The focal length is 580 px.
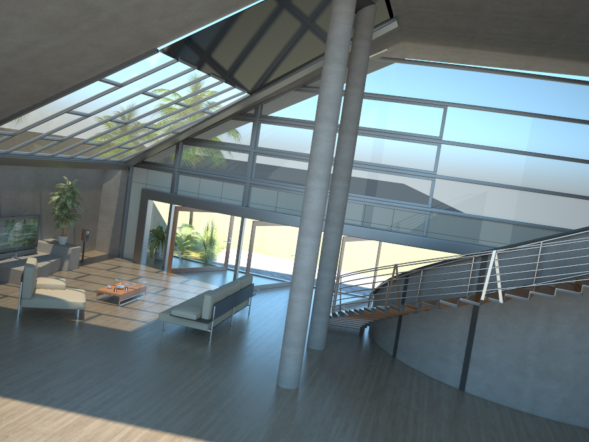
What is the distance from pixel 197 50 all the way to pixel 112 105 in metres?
2.43

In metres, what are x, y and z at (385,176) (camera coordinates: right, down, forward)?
(2.38, -1.17, 15.29)

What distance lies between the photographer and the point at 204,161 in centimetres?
1679

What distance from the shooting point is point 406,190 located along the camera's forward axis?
15.2 m

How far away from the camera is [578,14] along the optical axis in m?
10.7

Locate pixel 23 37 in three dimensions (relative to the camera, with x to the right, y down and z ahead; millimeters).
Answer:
(-3675, -2488, 7811)

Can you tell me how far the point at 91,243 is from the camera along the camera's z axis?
1835 centimetres

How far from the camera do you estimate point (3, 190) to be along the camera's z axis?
1419cm

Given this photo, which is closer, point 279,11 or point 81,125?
point 279,11

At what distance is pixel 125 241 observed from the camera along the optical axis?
713 inches

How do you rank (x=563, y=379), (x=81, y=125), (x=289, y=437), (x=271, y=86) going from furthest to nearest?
(x=271, y=86)
(x=81, y=125)
(x=563, y=379)
(x=289, y=437)

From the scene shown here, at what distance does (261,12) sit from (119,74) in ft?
9.06

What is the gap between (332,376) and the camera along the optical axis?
34.3 ft

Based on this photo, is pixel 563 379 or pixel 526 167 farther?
pixel 526 167

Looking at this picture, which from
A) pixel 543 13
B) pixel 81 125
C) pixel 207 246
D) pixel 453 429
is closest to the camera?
pixel 453 429

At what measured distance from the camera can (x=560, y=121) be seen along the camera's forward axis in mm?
14618

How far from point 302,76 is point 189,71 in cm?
388

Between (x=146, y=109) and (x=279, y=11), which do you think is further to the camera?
(x=146, y=109)

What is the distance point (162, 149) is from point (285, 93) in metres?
4.03

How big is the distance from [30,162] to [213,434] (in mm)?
8681

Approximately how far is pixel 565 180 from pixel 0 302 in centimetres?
1348

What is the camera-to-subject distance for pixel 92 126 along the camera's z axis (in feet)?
41.5

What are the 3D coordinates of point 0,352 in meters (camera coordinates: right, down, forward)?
(-4.74, 2.12, 9.33)
